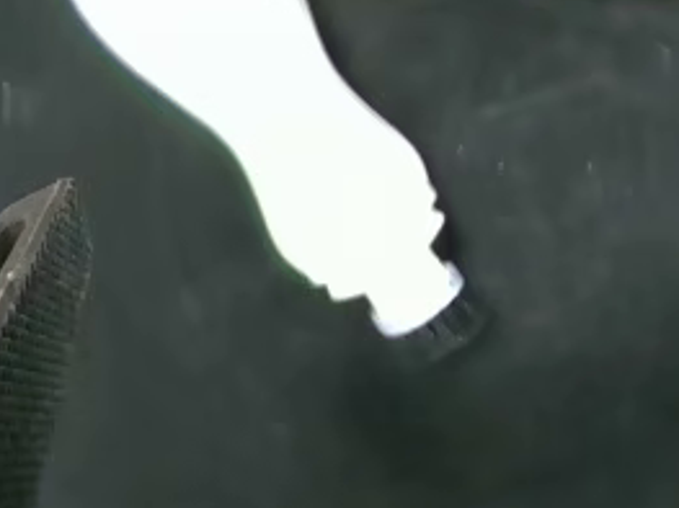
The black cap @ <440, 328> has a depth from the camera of 23.4 centimeters.
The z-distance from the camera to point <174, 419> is 23.5 centimeters.
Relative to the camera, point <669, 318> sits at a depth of 24.1 centimeters.
